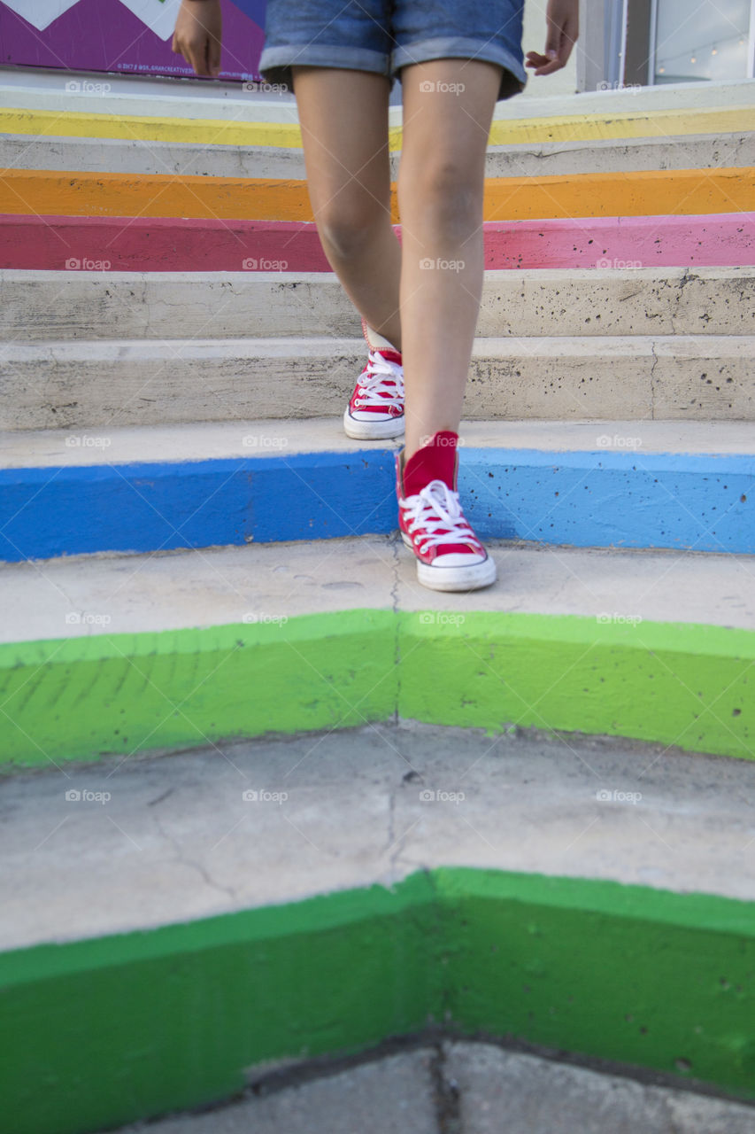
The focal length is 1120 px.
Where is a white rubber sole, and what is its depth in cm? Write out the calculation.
Position in the image: (453, 574)
Opposite edges: (417, 568), (495, 581)
Apparent size = sqrt((495 - 417)**2 + (581 - 568)**2) = 79 px
True size ~ 8.9 cm
Distance from the camera = focal length * true size / apparent size = 1120 * 8.9 / 79 = 126.2 cm
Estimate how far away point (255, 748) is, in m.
1.190
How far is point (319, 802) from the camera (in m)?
1.097
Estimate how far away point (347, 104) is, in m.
1.336
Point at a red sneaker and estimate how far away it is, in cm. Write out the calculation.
Position in the image: (439, 519)
Opposite edges: (419, 449), (459, 590)
Apparent size = sqrt((459 - 419)**2 + (590 - 449)**2) = 147 px
True size ~ 17.2 cm
Distance from the camera = focal length * true size / apparent size = 1120 * 17.2 / 147 = 131.0 cm
